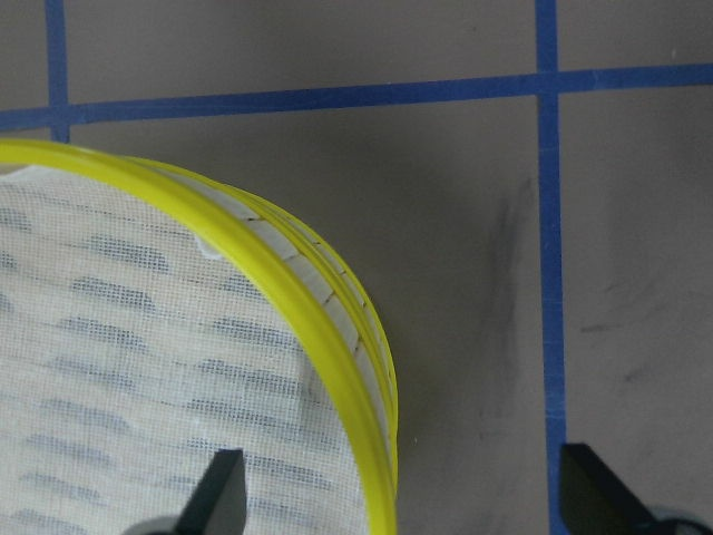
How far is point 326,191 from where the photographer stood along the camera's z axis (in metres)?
0.25

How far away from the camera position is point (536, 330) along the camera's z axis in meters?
0.25

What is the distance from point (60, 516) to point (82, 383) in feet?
0.15

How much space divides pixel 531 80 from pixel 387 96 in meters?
0.07

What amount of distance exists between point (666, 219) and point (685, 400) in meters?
0.09

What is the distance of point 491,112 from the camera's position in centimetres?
24.4

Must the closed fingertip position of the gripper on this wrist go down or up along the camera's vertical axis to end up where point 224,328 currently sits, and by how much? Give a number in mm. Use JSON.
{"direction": "up", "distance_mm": 39}

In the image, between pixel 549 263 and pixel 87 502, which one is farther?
pixel 549 263

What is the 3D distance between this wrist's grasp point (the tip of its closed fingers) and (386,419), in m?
0.02

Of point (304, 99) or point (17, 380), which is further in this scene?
point (304, 99)

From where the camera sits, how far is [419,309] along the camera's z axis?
0.25 m

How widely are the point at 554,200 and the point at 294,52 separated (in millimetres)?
143

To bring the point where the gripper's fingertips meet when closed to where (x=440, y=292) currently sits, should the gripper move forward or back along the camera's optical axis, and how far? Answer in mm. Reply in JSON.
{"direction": "forward", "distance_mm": 90}

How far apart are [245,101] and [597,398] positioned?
223 mm

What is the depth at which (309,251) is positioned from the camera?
16.7cm

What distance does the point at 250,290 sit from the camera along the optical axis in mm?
167

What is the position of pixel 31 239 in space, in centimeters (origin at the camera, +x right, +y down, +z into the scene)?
(-11.1, -0.8, 17.1)

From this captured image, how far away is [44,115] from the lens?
0.26 m

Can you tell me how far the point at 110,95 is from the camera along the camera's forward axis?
254 millimetres

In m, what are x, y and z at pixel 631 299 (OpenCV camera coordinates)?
(0.127, 0.017, 0.245)

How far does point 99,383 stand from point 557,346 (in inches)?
7.77

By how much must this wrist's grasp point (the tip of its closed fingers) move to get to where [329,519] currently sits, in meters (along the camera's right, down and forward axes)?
(-0.022, 0.023, 0.008)

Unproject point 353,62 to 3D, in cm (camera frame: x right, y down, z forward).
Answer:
(-0.5, -9.6, 24.6)

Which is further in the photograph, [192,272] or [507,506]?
[507,506]

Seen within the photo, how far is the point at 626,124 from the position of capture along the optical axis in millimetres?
240
